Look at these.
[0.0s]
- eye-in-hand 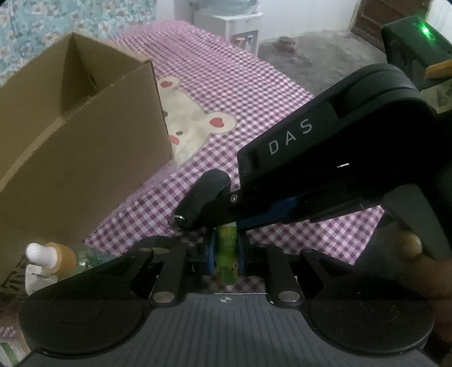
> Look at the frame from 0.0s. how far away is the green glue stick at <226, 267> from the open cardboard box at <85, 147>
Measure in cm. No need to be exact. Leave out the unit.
11
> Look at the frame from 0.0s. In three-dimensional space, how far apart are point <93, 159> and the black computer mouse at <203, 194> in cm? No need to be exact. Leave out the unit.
8
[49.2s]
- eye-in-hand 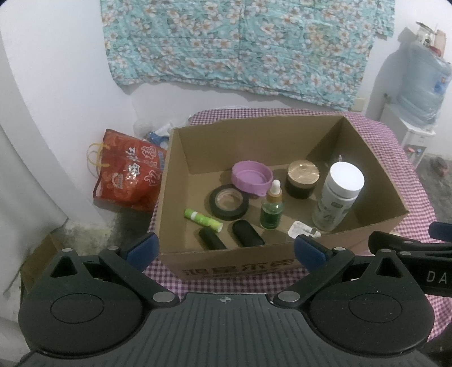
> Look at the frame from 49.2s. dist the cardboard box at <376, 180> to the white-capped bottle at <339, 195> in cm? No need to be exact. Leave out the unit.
8
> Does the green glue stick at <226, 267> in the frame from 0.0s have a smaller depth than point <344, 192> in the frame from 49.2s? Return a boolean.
true
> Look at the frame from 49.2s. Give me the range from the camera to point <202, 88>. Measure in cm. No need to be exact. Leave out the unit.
93
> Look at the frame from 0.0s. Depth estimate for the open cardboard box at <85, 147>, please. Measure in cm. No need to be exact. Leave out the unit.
9
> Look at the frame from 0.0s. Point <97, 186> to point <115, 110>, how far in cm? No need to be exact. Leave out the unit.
6
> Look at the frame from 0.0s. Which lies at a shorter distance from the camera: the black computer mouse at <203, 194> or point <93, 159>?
point <93, 159>
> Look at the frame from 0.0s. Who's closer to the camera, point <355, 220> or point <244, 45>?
point <355, 220>
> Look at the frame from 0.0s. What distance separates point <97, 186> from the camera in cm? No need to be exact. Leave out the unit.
12
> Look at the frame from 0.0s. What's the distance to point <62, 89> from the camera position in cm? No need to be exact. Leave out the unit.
19
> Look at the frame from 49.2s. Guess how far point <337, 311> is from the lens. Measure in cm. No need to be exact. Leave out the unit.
5
